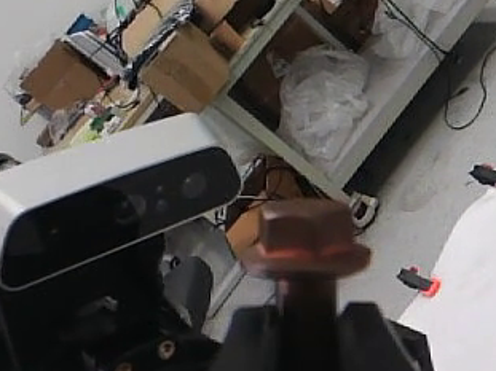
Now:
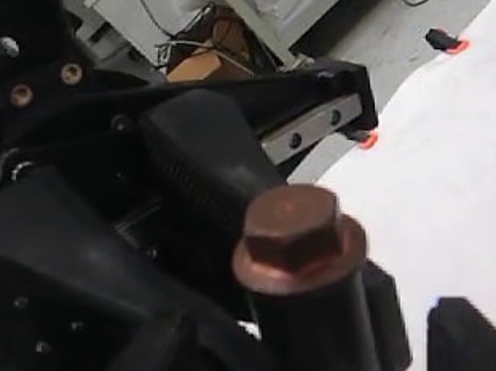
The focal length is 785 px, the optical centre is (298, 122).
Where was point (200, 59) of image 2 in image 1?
[256, 212]
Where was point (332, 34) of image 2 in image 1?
[383, 168]
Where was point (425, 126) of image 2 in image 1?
[485, 267]
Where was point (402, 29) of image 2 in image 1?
[452, 154]
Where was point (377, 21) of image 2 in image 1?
[427, 152]
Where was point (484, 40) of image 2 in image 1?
out of view
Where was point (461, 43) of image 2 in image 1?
out of view
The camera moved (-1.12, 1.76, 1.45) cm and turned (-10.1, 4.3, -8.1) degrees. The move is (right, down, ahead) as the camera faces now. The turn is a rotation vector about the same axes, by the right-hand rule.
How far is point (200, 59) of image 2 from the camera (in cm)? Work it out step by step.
In image 1: (256, 212)
Lens distortion: small
Corrected for the turn = (256, 212) rotated by (10.1, -4.3, 8.1) degrees = (194, 63)
Parallax in x = 194 - 200 = -6 px, too small to triangulate
Estimated depth: about 247.7 cm
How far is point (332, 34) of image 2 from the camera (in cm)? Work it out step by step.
In image 1: (383, 168)
Lens distortion: small
Corrected for the turn = (383, 168) rotated by (10.1, -4.3, 8.1) degrees = (327, 37)
Parallax in x = 327 - 332 = -5 px, too small to triangulate
Estimated depth: about 267.2 cm
